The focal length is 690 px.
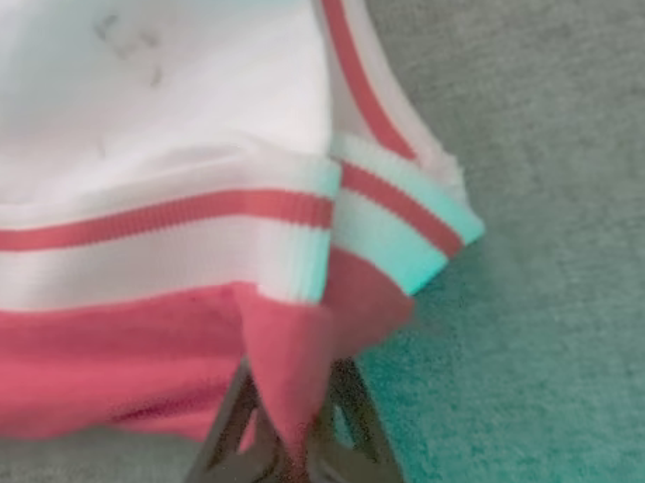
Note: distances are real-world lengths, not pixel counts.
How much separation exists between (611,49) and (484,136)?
0.082 ft

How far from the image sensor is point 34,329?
0.116 metres

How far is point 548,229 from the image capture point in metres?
0.109

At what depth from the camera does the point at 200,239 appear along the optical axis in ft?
0.346

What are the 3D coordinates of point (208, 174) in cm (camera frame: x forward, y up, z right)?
(10.5, 1.0, -1.7)

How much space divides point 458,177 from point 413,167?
1.2 cm

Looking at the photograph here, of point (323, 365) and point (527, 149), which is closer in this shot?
point (323, 365)

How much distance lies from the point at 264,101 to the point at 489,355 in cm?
5.2

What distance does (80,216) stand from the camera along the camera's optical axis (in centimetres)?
11.3

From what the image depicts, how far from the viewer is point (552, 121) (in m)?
0.116

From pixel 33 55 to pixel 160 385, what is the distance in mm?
63

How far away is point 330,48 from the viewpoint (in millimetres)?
125

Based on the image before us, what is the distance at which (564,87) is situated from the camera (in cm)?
11.8

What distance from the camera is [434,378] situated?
0.106 meters

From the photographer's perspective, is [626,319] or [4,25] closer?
[626,319]

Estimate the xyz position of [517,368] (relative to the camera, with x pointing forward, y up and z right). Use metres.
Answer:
(0.103, -0.019, 0.029)

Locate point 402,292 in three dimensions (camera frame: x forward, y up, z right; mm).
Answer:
(102, -8, 12)

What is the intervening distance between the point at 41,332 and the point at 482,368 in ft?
0.241

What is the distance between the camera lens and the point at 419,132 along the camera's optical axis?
0.384 ft

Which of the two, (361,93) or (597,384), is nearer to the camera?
(597,384)

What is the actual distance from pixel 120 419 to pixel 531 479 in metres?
0.067
